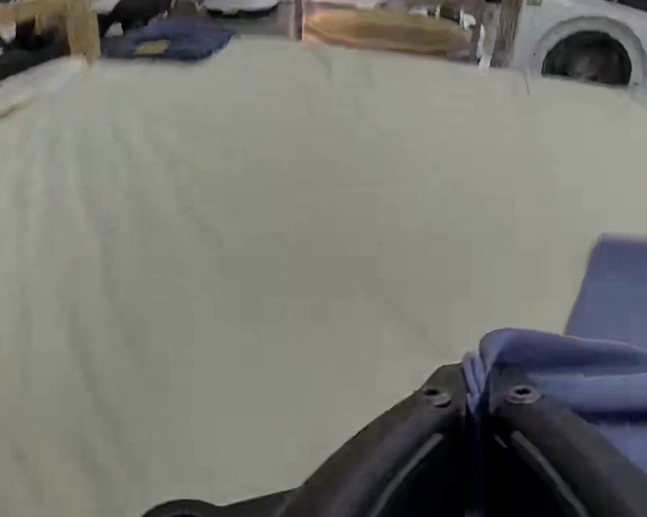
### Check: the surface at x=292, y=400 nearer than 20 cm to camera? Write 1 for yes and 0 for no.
0

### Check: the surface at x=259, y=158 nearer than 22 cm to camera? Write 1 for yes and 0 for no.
0

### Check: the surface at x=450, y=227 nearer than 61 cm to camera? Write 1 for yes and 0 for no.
1

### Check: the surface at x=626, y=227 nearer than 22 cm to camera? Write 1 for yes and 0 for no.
0

